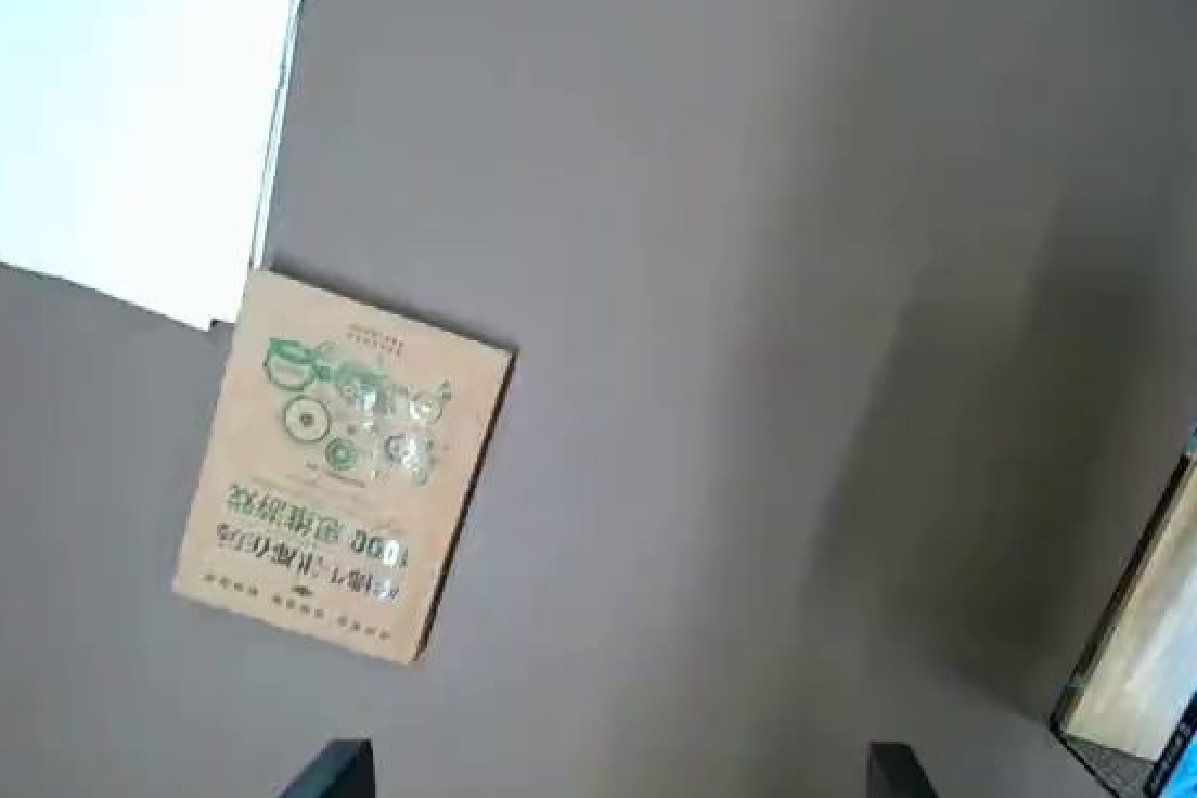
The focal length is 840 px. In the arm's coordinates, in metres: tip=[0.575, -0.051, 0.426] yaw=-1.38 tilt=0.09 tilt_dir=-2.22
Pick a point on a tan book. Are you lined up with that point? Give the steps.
Tan book: at (356, 410)
Where the gripper would land: (630, 434)
Offset right in the picture ≈ -0.177 m
Offset up in the picture ≈ 0.021 m
Picture right, in the arm's axes = (cos(yaw), sin(yaw)) = (cos(-1.38), sin(-1.38)) = (0.190, -0.982)
Picture up, in the arm's axes = (-sin(yaw), cos(yaw)) = (0.982, 0.190)
Move = offset right × picture right + offset up × picture up = -0.177 × (0.190, -0.982) + 0.021 × (0.982, 0.190) = (-0.013, 0.178) m
New position = tip + move = (0.575, -0.051) + (-0.013, 0.178) = (0.562, 0.127) m
Distance to move = √((-0.013)² + 0.178²) = 0.178 m
Lined up (within 0.02 m)? 0.178 ≥ 0.02, so no
